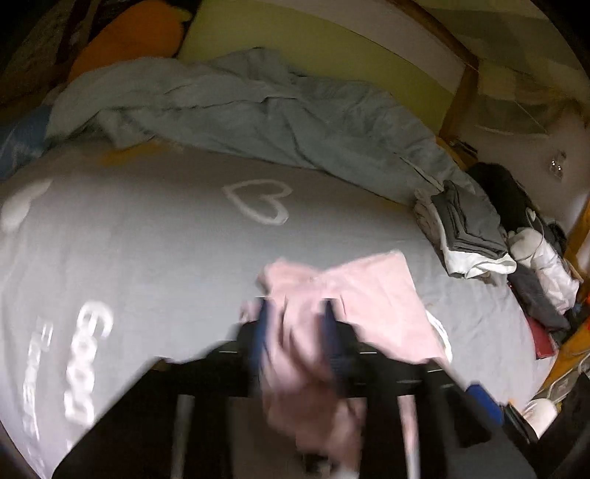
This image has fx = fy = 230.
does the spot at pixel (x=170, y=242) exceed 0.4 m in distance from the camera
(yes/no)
No.
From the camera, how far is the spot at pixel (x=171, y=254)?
0.193 m.
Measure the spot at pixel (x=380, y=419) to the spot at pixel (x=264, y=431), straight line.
0.103 m.
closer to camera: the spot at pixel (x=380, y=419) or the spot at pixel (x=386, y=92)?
The spot at pixel (x=380, y=419).
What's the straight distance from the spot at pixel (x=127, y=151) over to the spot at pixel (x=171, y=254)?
0.295 m.
